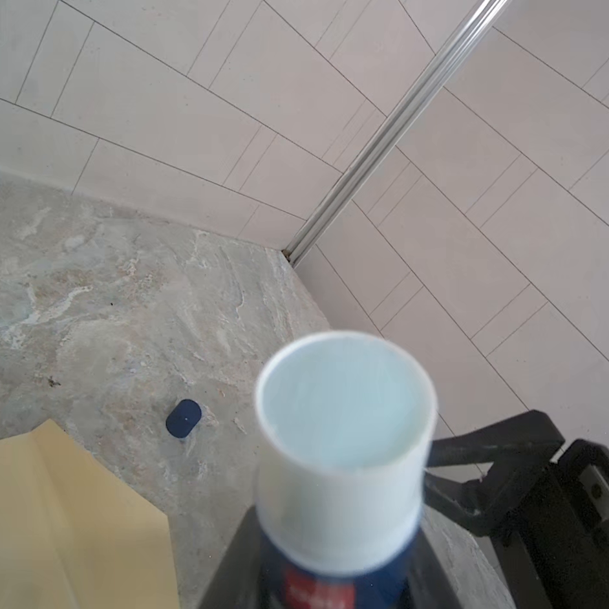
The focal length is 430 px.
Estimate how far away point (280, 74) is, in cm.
65.6
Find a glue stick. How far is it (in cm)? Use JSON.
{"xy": [344, 472], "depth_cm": 5.1}
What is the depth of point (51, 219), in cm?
50.7
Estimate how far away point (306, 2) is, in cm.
60.2
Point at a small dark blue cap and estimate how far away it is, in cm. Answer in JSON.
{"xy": [185, 416], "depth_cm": 40.9}
